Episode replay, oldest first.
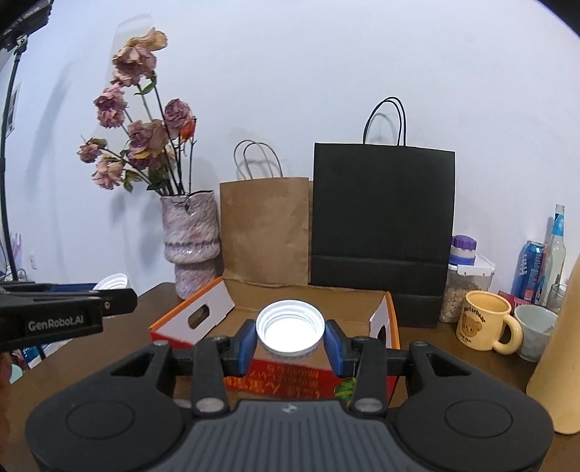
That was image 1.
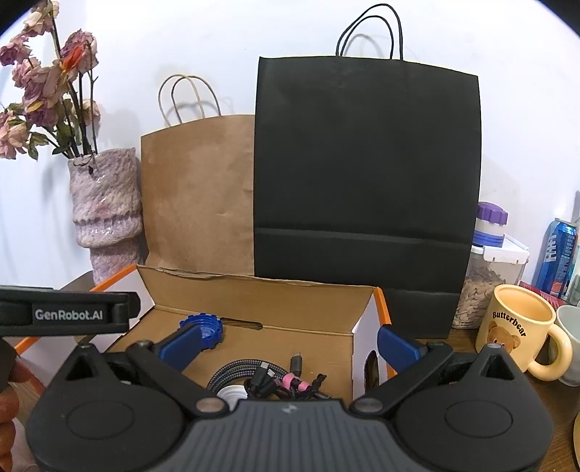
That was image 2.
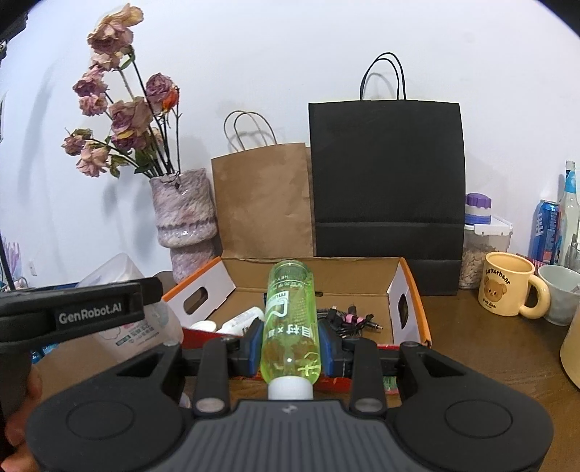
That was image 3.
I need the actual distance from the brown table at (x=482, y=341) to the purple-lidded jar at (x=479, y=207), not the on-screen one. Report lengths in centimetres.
Around 22.2 cm.

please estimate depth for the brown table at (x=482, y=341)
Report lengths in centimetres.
Depth: 28.6 cm.

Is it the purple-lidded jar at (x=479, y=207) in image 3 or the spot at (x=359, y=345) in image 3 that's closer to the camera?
The spot at (x=359, y=345) in image 3 is the nearer one.

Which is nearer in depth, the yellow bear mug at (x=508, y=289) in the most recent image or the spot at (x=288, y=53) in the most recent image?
The yellow bear mug at (x=508, y=289) in the most recent image is the nearer one.

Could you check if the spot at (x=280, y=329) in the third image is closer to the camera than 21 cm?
yep

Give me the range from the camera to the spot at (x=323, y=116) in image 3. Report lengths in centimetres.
Roughly 38.1 cm from the viewpoint.

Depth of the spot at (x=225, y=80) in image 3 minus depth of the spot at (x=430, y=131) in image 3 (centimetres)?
The spot at (x=225, y=80) in image 3 is farther by 14.2 cm.

